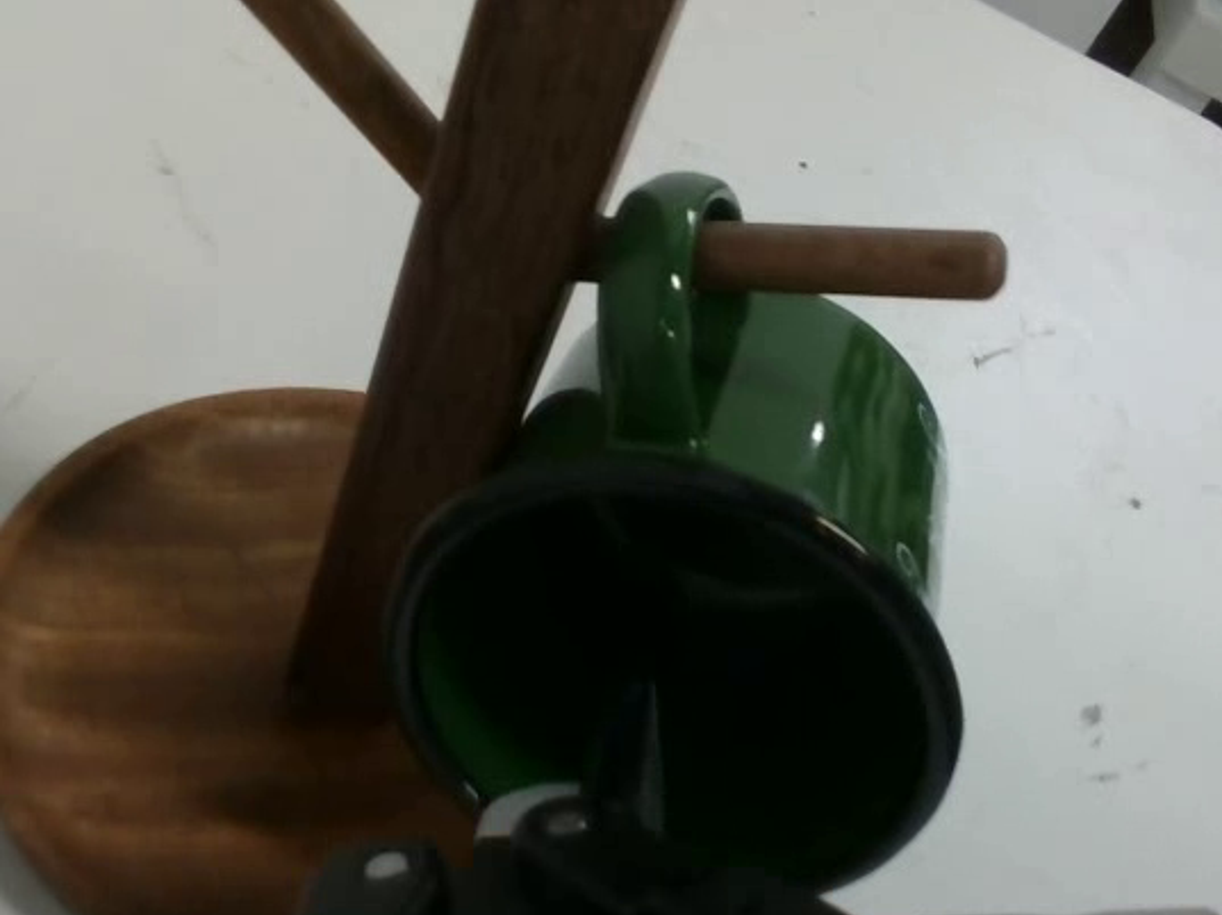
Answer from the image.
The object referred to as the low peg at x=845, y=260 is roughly 4 centimetres long.
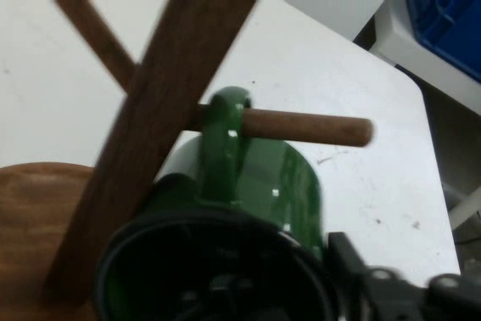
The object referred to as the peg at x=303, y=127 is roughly 4 centimetres long.
